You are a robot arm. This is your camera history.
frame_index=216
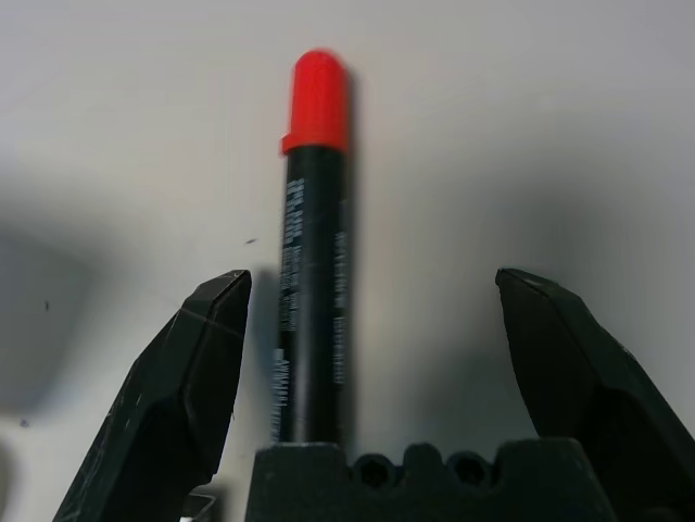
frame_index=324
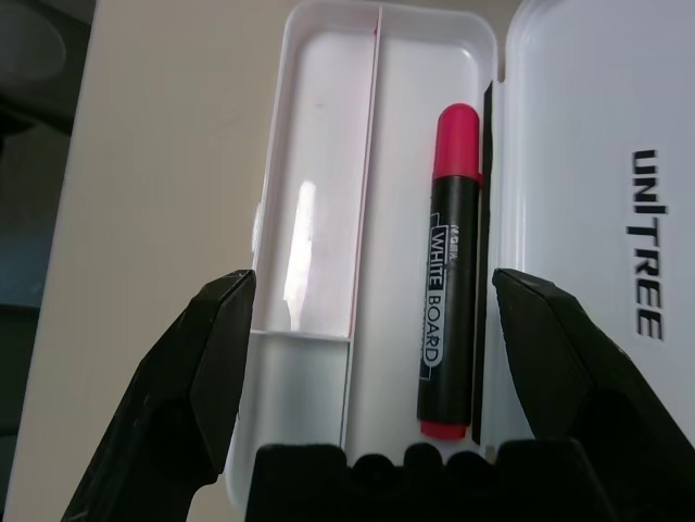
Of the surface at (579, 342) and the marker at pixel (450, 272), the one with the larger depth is the marker at pixel (450, 272).
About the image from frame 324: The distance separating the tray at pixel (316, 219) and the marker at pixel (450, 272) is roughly 0.05 metres.
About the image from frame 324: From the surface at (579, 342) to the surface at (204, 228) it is 0.13 metres.
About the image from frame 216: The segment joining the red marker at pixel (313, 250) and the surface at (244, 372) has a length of 0.04 metres.
